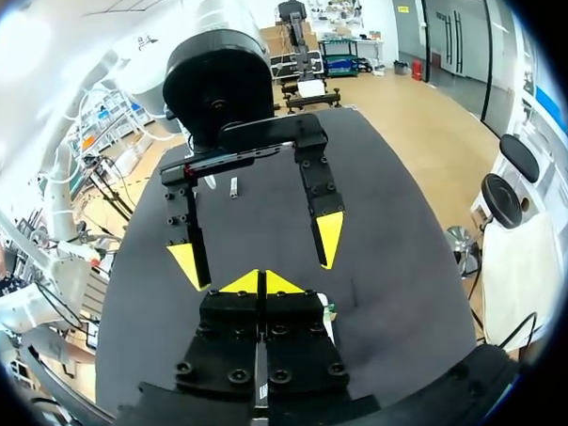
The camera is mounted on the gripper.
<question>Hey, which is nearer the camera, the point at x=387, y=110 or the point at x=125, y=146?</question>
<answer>point at x=387, y=110</answer>
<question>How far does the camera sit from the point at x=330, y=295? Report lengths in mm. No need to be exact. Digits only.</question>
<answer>246</answer>
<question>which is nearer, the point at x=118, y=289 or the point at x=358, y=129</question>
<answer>point at x=118, y=289</answer>
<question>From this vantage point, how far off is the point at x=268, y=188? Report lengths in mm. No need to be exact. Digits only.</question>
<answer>388</answer>
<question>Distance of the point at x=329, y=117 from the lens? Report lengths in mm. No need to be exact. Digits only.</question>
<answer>520</answer>
